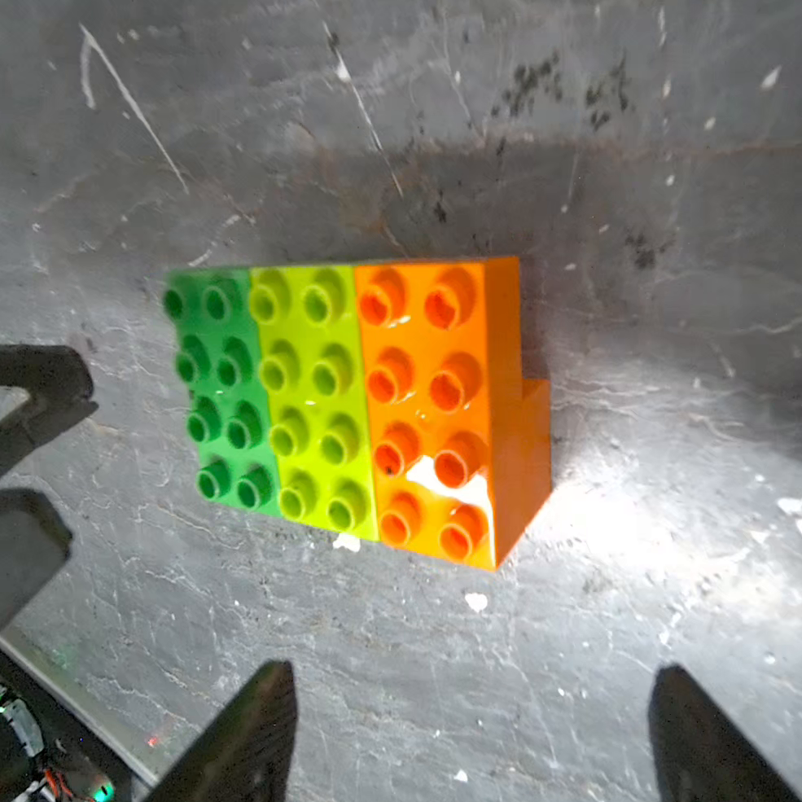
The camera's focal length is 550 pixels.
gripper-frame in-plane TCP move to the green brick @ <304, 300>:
1.6 inches left; 1.9 inches up.
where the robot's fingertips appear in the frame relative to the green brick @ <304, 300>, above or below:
Below.
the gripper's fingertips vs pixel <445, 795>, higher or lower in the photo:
Higher.
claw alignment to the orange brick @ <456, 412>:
0.2 inches left; 1.2 inches up.
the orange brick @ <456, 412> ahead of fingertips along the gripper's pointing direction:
1.4 inches.
